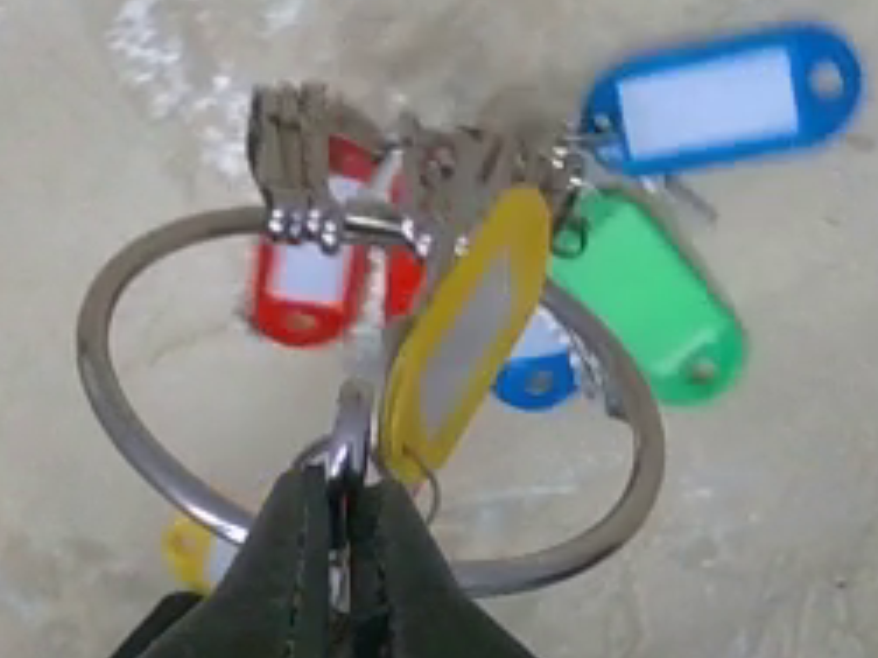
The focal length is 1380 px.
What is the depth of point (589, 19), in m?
0.25
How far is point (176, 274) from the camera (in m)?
0.30
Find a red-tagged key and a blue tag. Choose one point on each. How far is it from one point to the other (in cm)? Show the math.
Red-tagged key: at (299, 313), depth ~ 29.0 cm
Blue tag: at (767, 92), depth ~ 24.3 cm
Offset across the image ~ 9.3 cm
Depth offset = 29.0 - 24.3 = 4.7 cm
Distance = sqrt(offset across the image**2 + depth offset**2) = sqrt(9.3**2 + 4.7**2) = 10.4 cm
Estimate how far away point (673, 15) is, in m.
0.24
